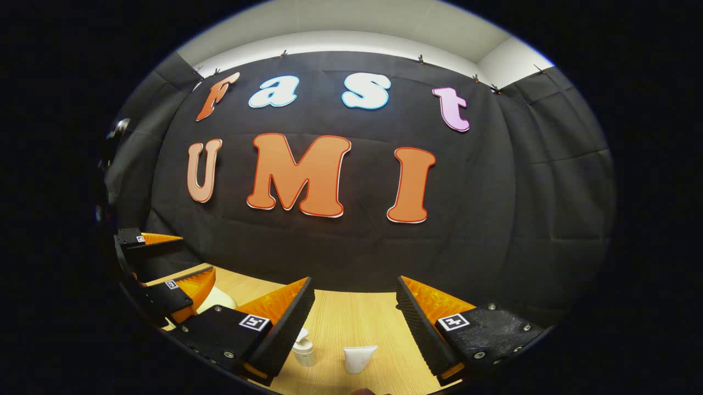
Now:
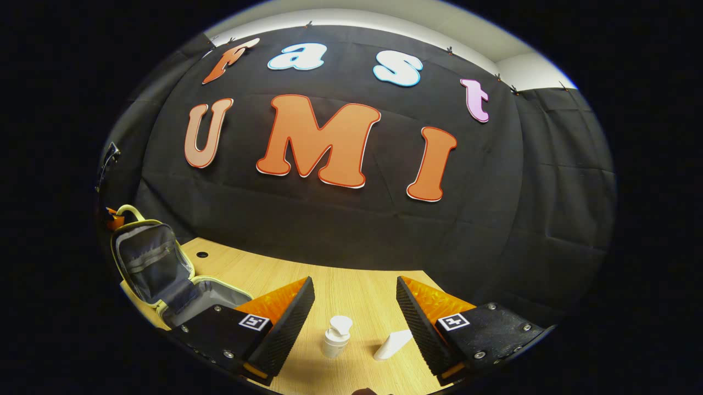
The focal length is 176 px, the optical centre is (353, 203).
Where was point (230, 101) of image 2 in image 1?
[220, 141]
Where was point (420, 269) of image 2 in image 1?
hidden
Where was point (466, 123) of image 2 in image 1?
[443, 135]
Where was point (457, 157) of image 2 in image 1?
[438, 173]
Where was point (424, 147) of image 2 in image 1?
[400, 169]
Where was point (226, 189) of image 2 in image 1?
[224, 221]
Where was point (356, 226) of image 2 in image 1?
[341, 252]
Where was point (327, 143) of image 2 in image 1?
[304, 177]
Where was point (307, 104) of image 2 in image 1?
[283, 142]
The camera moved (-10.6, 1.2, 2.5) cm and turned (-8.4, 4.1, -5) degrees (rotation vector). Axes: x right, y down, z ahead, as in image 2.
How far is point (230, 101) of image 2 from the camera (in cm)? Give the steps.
In image 1: (220, 141)
Lens distortion: too large to triangulate
Depth by eye ≈ 39.4 cm
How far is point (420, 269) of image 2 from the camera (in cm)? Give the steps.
In image 1: hidden, so can't triangulate
Depth by eye ≈ 69.3 cm
